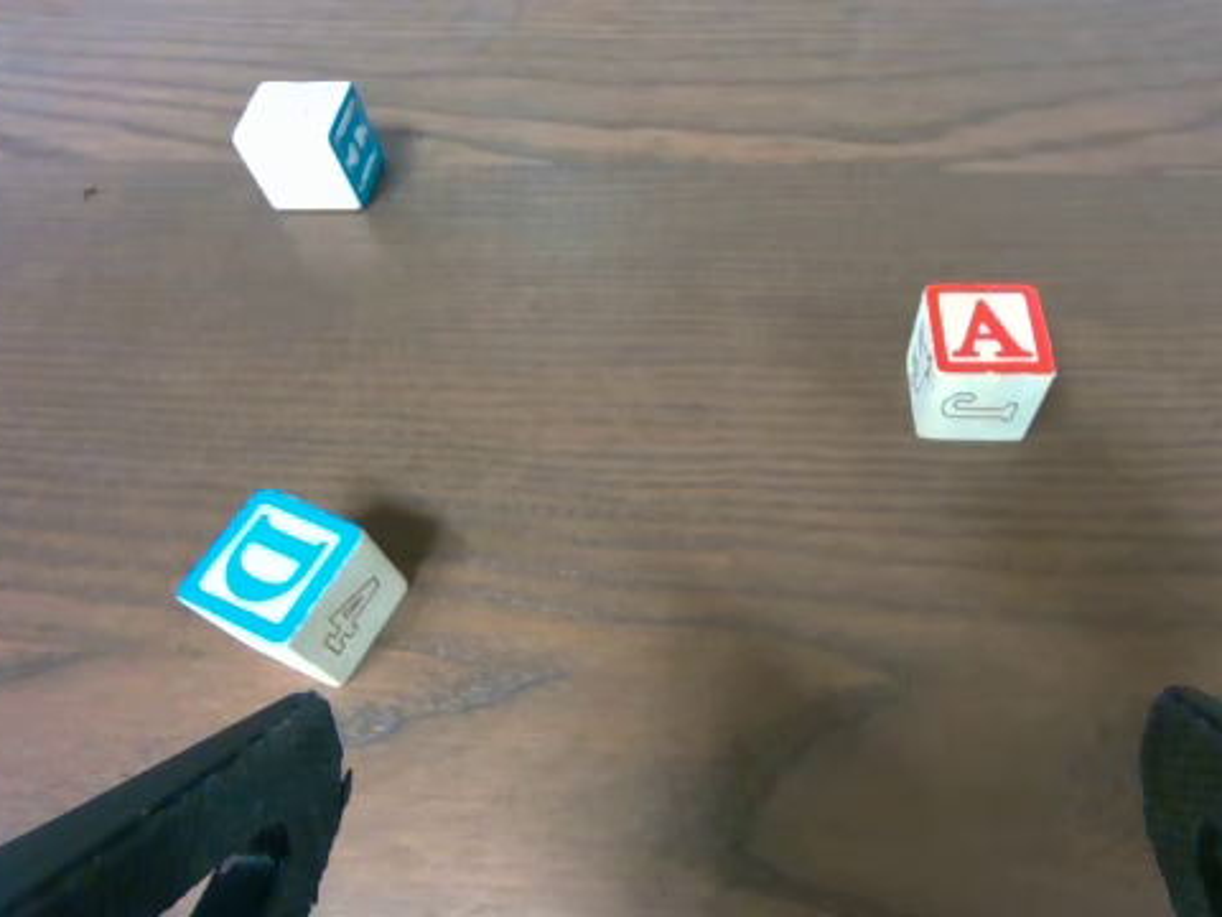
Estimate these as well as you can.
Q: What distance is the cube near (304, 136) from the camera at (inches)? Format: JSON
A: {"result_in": 9.9}
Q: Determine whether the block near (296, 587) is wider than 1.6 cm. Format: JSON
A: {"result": true}
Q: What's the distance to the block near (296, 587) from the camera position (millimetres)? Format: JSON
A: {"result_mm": 174}
